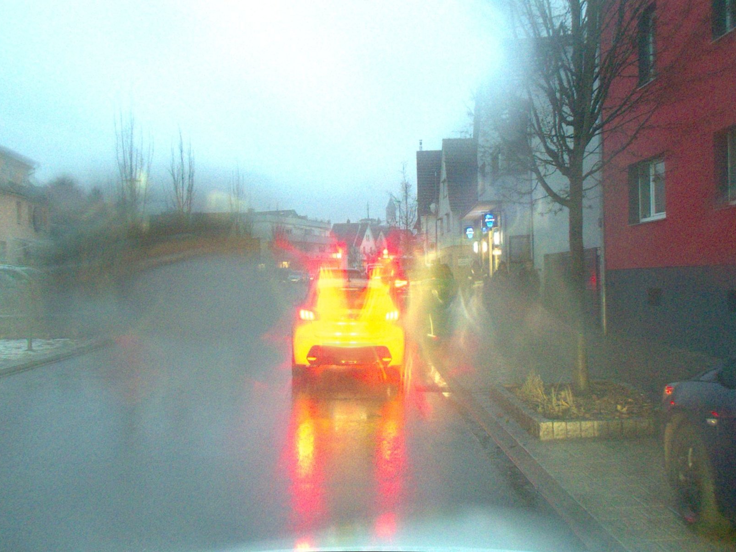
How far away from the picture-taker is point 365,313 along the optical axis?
34.6ft

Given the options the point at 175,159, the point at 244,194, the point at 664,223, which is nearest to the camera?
the point at 664,223

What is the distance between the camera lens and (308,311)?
10621mm

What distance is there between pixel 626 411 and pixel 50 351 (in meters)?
10.7

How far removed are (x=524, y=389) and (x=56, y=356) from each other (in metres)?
8.59

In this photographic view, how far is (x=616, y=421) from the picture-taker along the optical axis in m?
6.91

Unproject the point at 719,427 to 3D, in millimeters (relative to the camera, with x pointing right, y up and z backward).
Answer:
(1915, -788, -4066)

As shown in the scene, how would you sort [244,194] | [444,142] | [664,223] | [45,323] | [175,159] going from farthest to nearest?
[444,142] → [244,194] → [175,159] → [45,323] → [664,223]

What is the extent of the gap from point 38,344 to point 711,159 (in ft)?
42.0

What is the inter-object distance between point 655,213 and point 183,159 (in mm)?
19686

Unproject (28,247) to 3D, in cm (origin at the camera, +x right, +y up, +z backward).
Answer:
(-2259, 183, -4923)

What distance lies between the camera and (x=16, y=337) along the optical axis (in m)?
15.4

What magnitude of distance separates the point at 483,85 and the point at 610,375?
4.55m

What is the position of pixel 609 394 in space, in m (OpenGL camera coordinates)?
(2.59, -1.22, -8.00)

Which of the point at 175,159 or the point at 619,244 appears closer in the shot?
the point at 619,244

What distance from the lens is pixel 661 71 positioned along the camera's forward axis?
7331mm

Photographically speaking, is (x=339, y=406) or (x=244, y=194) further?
(x=244, y=194)

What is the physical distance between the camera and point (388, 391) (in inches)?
410

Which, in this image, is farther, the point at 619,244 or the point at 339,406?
the point at 619,244

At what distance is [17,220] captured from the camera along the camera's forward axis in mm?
49619

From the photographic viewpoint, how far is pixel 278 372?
34.3ft

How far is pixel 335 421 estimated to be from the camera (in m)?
10.4

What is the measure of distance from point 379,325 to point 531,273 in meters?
9.28
